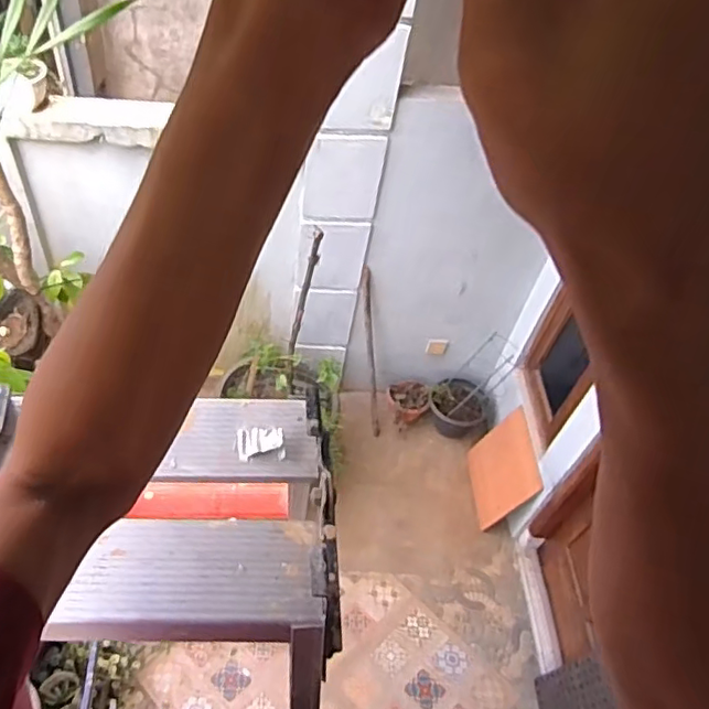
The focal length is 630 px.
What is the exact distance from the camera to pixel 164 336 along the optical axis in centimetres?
26.2

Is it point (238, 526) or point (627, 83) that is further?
point (238, 526)

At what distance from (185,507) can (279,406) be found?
313 mm

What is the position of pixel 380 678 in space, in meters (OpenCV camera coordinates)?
(0.091, 1.209, 2.267)

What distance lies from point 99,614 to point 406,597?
2.27 meters

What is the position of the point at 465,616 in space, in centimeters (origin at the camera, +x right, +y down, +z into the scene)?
(42.3, 103.8, 246.8)

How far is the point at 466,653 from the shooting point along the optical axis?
2.38 meters

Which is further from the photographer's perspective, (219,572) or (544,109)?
(219,572)

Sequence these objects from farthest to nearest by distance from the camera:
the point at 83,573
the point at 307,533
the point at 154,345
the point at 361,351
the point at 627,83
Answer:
the point at 361,351, the point at 307,533, the point at 83,573, the point at 154,345, the point at 627,83

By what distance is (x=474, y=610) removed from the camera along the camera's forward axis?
2485 mm

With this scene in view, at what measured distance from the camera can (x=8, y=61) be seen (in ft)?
4.09

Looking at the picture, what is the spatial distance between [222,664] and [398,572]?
80.5 centimetres

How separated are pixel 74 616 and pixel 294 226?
2.12m

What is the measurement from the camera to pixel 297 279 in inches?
102.86

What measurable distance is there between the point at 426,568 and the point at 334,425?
69.8 centimetres

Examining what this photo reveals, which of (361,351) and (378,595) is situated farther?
(361,351)

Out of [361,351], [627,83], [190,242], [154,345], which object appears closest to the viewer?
[627,83]

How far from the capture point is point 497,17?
0.15 m

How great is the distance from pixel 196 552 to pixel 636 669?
299 millimetres

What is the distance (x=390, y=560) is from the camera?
2.60 meters

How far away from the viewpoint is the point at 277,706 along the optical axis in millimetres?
2065

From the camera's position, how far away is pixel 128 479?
0.31m

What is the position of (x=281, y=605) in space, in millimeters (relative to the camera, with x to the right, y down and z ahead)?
(-53, 181, 433)
